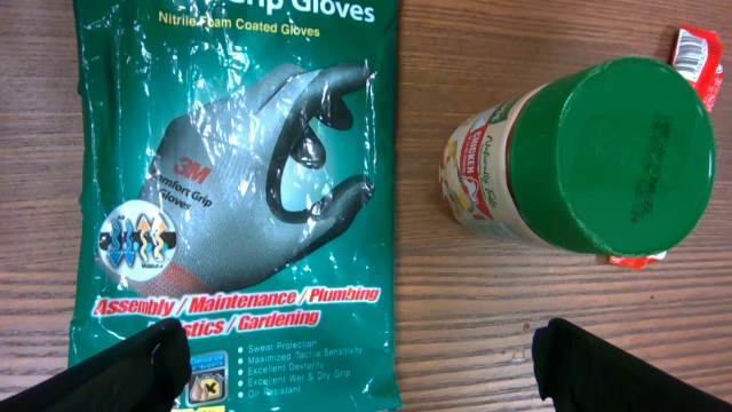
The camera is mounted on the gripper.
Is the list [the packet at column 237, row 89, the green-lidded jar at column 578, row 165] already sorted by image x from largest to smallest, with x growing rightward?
no
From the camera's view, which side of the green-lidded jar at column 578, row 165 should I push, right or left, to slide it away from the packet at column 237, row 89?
left
